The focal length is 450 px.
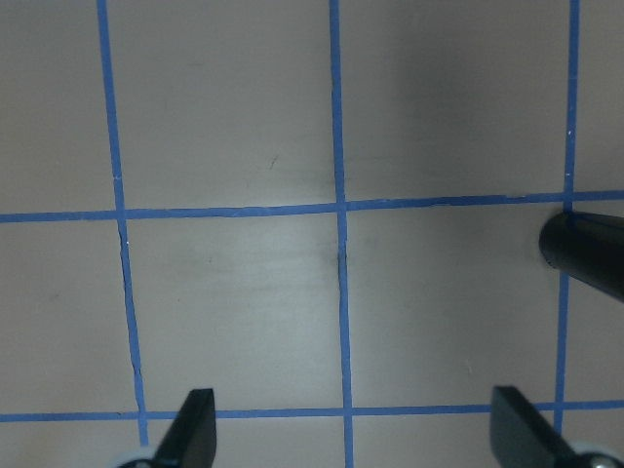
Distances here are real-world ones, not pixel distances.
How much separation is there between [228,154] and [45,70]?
21.2 centimetres

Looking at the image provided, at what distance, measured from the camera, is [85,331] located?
517 mm

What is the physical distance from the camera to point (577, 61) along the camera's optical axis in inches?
18.03

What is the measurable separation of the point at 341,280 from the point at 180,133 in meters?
0.235

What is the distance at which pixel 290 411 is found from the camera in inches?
20.64

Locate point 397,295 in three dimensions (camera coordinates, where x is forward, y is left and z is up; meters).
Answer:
(0.500, -0.090, -0.070)

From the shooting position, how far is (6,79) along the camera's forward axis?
1.565 feet

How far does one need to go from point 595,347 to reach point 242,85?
1.581ft

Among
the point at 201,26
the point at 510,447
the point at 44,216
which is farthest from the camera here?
the point at 44,216

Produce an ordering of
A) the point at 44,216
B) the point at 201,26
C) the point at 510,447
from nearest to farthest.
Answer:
the point at 510,447 → the point at 201,26 → the point at 44,216

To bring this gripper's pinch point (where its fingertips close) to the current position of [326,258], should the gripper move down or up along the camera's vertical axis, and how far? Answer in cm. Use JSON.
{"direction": "up", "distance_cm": 3.0}

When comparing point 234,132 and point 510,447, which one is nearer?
point 510,447

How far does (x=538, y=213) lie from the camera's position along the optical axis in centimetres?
48.3

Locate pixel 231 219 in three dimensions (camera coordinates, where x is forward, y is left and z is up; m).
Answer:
(0.493, 0.093, 0.015)

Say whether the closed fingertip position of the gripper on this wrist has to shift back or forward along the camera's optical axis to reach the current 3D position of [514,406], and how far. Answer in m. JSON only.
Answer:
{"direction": "back", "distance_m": 0.031}

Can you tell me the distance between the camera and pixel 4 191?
495 mm

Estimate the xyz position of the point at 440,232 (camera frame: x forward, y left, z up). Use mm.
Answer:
(488, -134, 1)

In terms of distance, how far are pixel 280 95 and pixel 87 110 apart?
0.207 meters

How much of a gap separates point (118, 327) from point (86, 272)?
0.072 metres

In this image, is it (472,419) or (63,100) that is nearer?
(63,100)

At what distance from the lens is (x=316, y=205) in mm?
488

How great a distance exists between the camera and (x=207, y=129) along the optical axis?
1.571ft

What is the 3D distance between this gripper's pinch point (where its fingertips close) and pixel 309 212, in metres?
0.339

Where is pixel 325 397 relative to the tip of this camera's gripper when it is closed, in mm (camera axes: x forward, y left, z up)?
(360, 2, -131)

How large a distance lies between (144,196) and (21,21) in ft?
0.717

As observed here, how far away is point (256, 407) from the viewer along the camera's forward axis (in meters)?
0.525
